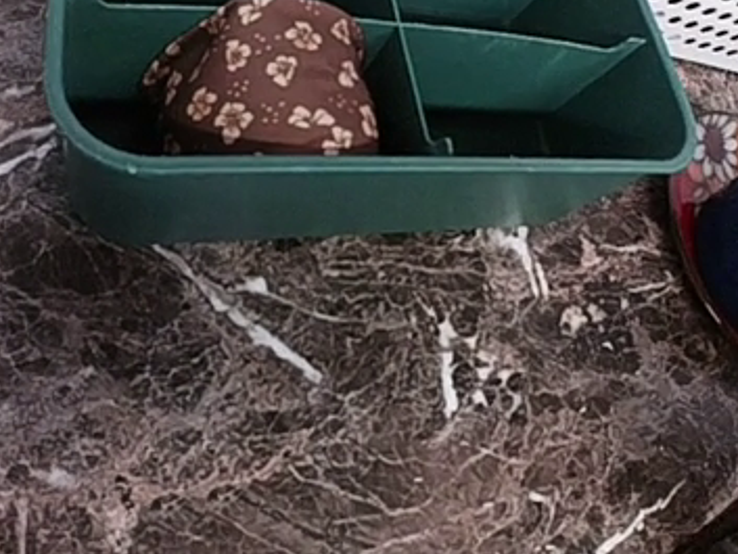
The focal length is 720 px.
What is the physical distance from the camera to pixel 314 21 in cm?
21.2

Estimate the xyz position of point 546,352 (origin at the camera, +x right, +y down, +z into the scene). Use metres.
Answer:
(0.077, 0.033, 0.304)

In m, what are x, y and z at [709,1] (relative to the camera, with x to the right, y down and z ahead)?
(0.187, -0.149, 0.341)

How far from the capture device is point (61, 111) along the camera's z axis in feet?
0.539

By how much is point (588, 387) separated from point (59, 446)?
8.60 inches

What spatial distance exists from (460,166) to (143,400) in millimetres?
130

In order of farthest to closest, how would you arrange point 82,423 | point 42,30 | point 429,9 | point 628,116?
point 429,9, point 628,116, point 42,30, point 82,423

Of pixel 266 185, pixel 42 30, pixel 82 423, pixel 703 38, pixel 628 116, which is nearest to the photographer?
pixel 266 185

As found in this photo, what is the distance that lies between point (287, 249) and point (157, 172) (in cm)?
10.3

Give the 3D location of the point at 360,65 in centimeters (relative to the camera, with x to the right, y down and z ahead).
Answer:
(-0.3, -6.9, 22.8)

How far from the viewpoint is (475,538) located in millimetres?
265

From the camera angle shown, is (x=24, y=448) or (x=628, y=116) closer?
(x=24, y=448)

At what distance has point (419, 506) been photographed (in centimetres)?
26.0

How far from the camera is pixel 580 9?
30.5 centimetres

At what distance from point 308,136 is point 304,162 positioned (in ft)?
0.051

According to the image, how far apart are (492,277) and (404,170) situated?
0.382 ft

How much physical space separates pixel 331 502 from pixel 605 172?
15.0 centimetres

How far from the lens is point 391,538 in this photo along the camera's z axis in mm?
253

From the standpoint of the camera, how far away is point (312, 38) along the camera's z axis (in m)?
0.210

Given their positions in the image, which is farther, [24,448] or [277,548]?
[277,548]

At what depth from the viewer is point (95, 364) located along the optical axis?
0.758 ft

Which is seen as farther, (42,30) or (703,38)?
(703,38)

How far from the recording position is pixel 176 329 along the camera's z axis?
0.246 metres
